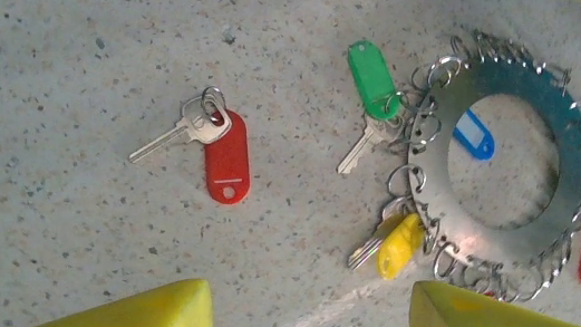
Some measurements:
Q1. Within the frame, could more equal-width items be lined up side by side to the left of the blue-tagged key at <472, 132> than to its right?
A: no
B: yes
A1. B

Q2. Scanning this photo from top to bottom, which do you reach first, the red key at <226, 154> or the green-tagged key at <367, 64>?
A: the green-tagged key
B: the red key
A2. A

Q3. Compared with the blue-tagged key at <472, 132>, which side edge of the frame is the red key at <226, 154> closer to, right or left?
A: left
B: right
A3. A

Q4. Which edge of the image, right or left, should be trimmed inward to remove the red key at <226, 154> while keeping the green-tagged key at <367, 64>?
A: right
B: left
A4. B

